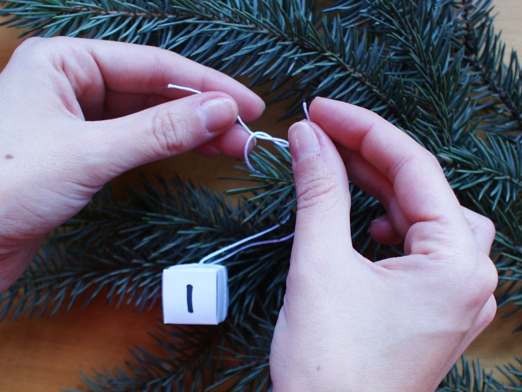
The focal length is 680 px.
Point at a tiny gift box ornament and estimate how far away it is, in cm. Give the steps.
Pixel: (207, 277)
Opposite edges: (187, 323), (303, 102)
Span in the image = √((303 - 187)² + (323 - 102)²) = 250 px
True span ≈ 12.2 cm
Distance from the camera = focal length × true span / span in the image = 680 × 12.2 / 250 = 33.2 cm
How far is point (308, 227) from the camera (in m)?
0.315
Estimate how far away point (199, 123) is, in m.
0.346
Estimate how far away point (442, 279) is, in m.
0.307
